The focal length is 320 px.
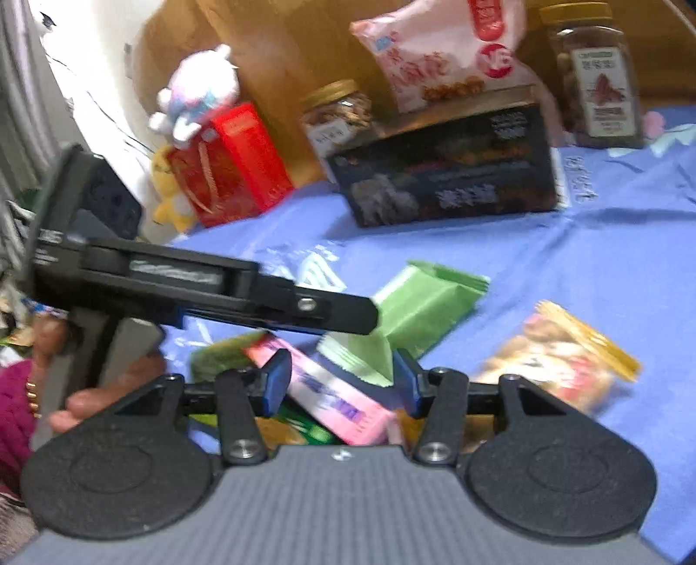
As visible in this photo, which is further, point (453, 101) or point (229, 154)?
point (229, 154)

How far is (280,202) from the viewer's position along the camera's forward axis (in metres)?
0.556

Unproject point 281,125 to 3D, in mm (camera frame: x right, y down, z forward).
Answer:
(-112, -289, 548)

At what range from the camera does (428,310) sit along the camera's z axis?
16.5 centimetres

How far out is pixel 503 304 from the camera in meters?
0.164

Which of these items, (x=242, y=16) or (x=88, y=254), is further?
(x=242, y=16)

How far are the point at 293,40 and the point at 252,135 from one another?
0.185 meters

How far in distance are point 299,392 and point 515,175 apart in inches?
8.32

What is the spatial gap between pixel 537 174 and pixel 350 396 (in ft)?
0.659

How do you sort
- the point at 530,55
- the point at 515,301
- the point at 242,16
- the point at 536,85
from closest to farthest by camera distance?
1. the point at 515,301
2. the point at 536,85
3. the point at 530,55
4. the point at 242,16

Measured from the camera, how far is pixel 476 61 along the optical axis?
0.899 ft

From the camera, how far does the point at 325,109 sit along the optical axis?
1.328 feet

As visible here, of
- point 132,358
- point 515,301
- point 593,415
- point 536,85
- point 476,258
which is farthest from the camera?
point 536,85

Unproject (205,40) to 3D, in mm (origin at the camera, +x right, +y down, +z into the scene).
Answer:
(-264, -468, 458)

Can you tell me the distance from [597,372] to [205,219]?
0.673m

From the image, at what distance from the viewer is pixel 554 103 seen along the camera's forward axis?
0.272 m

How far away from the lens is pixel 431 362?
161 millimetres

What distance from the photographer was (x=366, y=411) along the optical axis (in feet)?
0.437

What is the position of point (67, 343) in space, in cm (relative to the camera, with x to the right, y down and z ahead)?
(-14.9, 3.5, 12.6)

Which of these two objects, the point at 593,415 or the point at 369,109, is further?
the point at 369,109

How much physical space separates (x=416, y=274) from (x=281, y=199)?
42.8cm

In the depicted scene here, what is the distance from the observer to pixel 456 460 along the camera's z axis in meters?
0.055

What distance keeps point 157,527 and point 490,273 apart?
202mm
